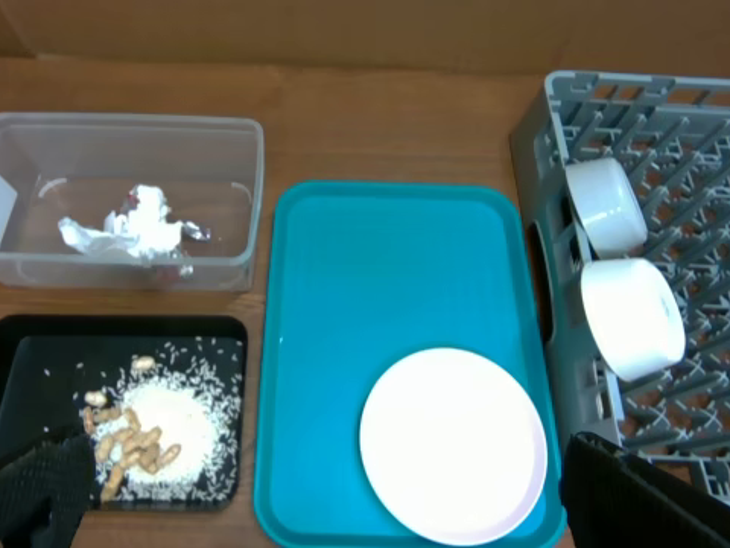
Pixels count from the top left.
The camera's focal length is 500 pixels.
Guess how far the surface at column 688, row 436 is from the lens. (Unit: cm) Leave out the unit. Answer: 51.5
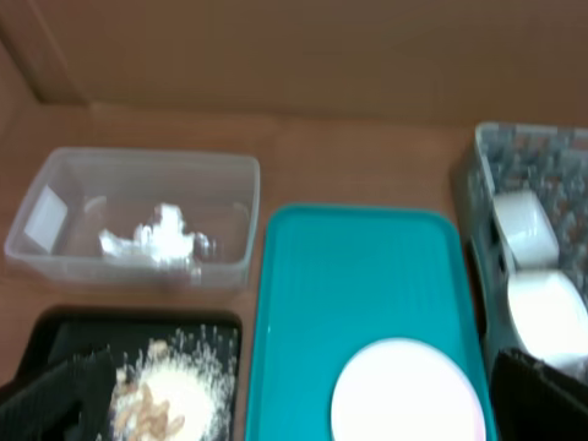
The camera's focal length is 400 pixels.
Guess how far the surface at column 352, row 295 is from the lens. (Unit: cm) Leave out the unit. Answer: 58.0
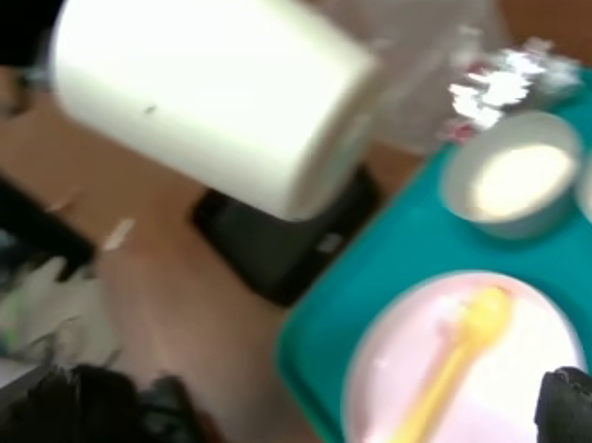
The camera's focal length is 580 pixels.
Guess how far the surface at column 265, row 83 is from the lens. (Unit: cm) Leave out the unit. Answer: 15.4
